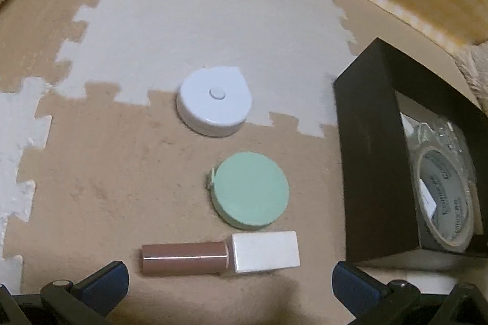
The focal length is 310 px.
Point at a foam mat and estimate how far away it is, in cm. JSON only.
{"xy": [132, 180], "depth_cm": 18.5}
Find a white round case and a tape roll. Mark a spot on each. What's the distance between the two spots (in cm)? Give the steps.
White round case: at (213, 106), depth ≈ 20.3 cm
Tape roll: at (445, 197), depth ≈ 23.3 cm
Offset in the image plane ≈ 21.8 cm
Depth offset = 23.3 − 20.3 = 3.0 cm
Total distance = √(offset in the image plane² + depth offset²) = √(21.8² + 3.0²) = 22.0 cm
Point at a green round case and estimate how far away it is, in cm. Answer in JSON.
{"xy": [250, 191], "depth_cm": 19.3}
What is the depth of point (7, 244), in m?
0.145
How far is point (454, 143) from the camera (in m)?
0.292
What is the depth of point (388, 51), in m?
0.224
